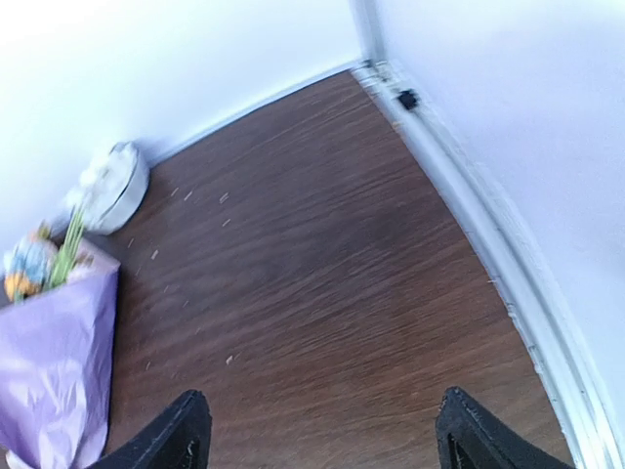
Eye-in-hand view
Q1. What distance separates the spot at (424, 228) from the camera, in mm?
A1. 295 millimeters.

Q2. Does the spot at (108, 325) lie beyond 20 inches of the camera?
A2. Nope.

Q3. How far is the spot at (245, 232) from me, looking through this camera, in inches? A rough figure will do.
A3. 14 inches.

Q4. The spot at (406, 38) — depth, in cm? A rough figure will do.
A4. 35 centimeters.

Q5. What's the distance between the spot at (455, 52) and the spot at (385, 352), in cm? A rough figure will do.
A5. 28 centimeters.

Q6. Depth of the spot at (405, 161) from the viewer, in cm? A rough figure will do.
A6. 33 centimeters.

